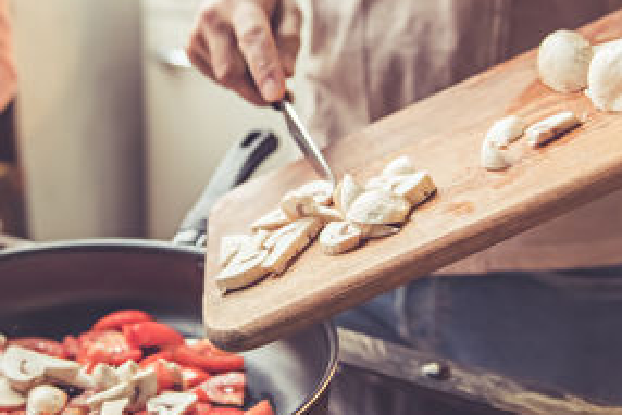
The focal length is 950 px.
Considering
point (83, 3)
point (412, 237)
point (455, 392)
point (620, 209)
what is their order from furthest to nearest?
point (83, 3) → point (620, 209) → point (455, 392) → point (412, 237)

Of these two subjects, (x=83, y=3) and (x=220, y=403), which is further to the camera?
(x=83, y=3)

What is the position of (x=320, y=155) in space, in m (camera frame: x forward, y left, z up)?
(0.84, -0.01, 0.05)

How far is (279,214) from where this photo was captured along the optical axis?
757 mm

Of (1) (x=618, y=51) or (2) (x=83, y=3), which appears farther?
(2) (x=83, y=3)

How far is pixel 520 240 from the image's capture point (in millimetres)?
985

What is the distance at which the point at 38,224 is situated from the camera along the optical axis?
104 inches

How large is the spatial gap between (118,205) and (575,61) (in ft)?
7.60

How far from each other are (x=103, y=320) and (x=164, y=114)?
1.97m

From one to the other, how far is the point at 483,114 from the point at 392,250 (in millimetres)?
196

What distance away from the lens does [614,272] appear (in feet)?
3.30

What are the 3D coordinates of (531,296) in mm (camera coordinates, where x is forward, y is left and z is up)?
(1010, -224, -91)

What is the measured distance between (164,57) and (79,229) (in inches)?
22.6

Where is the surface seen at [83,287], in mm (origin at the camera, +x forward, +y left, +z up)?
(912, 222, -79)

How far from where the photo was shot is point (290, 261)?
703 millimetres

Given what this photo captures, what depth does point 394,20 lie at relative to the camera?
3.33ft

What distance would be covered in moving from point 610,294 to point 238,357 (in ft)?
1.33

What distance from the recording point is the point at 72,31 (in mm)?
2612

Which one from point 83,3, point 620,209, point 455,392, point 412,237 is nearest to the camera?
point 412,237

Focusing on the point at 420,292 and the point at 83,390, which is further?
the point at 420,292

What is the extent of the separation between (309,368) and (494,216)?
217mm

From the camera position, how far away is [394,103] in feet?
3.43

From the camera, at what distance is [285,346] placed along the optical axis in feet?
2.70
